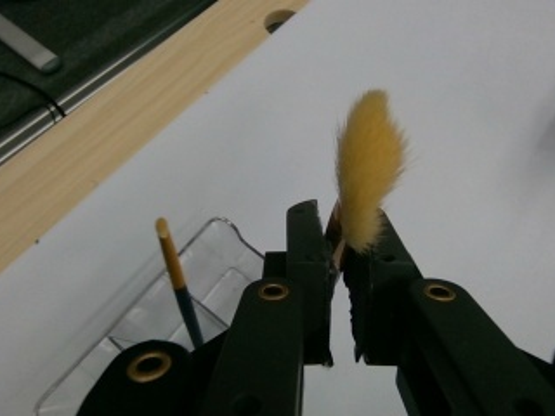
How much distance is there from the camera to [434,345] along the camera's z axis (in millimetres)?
60

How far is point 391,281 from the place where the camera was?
0.257 feet

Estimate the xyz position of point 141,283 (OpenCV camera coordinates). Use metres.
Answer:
(-0.106, 0.059, 0.300)

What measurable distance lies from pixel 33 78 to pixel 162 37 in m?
0.408

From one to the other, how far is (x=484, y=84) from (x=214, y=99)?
29.0 cm

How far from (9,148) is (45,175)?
0.911 metres

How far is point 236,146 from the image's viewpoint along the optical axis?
13.84 inches

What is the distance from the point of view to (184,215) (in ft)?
1.060

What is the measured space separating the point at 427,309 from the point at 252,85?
0.349 m

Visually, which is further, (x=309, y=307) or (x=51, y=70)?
(x=51, y=70)

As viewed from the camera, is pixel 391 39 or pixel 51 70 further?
pixel 51 70

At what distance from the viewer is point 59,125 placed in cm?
37.8

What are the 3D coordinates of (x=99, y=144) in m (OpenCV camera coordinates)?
(-0.171, -0.061, 0.371)

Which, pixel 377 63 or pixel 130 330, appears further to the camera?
pixel 377 63

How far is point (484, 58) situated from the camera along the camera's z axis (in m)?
0.410

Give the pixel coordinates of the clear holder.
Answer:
(150, 312)

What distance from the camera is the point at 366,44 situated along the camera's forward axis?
1.346 feet

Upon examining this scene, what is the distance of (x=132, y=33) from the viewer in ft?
4.154
